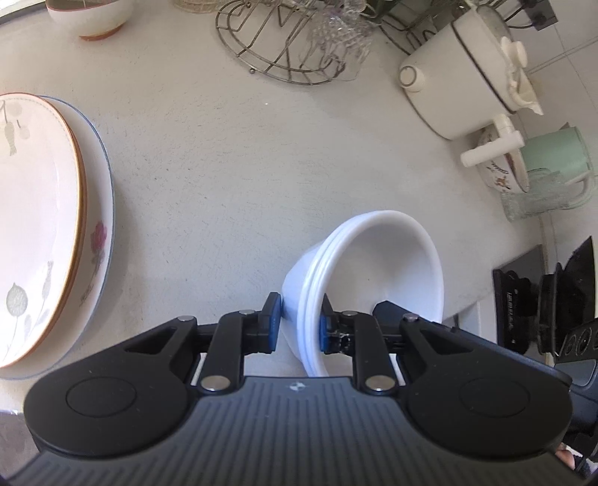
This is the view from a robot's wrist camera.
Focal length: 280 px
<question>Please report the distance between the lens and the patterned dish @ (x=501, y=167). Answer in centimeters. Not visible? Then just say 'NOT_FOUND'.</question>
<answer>39.0 centimetres</answer>
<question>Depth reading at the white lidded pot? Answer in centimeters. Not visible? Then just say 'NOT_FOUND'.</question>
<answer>28.8 centimetres</answer>
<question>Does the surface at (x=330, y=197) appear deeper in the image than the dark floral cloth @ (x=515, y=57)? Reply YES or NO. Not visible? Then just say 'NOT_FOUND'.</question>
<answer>NOT_FOUND</answer>
